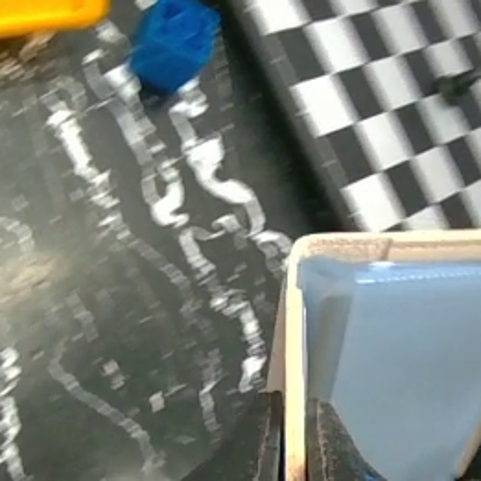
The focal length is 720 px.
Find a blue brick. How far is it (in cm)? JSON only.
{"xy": [179, 28], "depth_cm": 38.9}
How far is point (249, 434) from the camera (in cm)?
11.8
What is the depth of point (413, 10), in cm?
54.0
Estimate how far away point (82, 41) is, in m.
0.394
